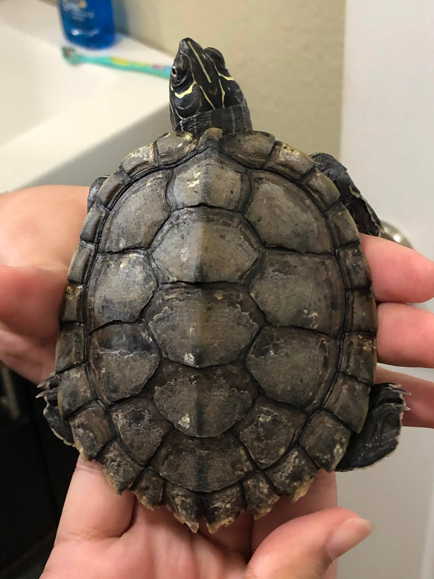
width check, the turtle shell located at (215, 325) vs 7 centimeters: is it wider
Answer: Yes.
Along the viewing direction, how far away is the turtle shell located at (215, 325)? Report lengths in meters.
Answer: 0.260 meters.
